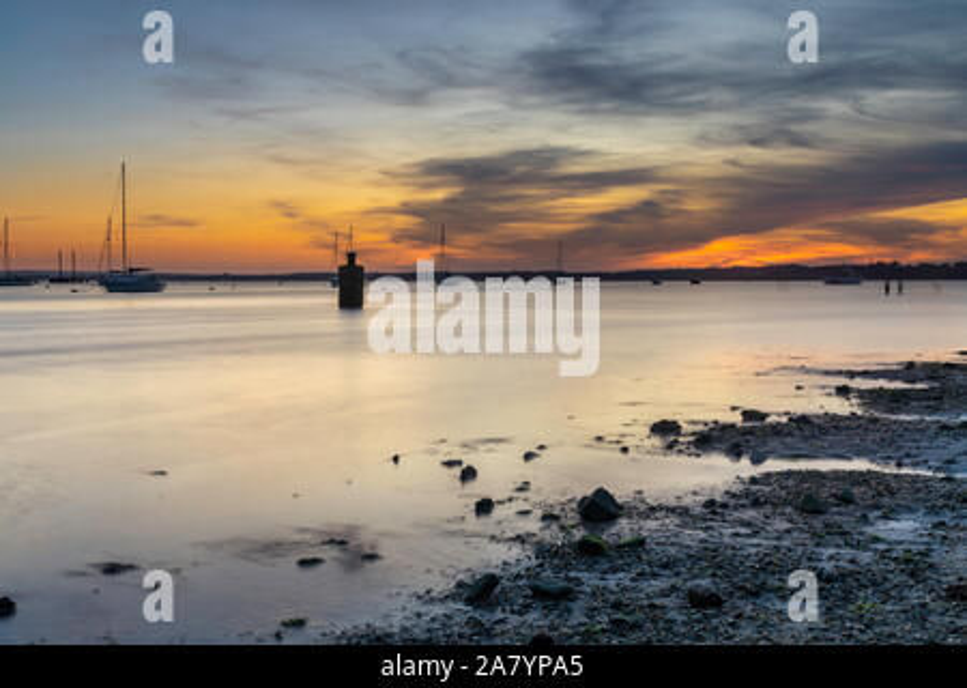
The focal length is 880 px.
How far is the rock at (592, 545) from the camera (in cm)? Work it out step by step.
Edge pixels: (576, 544), (607, 547)
Physical span ≈ 40.2 cm
Span in pixels = √((607 - 576)² + (547 - 544)²) = 31 px
Distance = focal length × physical span / span in pixels = 880 × 40.2 / 31 = 1141.2 cm
